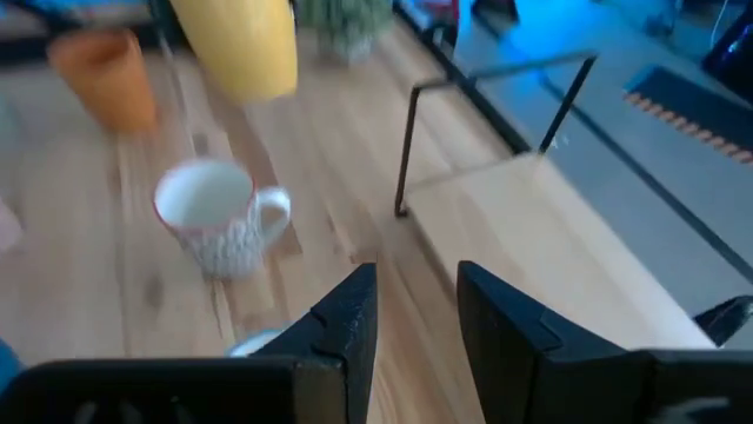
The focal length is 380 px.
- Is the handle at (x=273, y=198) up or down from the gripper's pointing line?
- down
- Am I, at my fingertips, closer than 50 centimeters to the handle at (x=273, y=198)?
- yes
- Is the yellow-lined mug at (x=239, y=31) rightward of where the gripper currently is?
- no
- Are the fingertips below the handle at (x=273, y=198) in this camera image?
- yes
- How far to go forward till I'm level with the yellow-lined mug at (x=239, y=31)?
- 215 millimeters
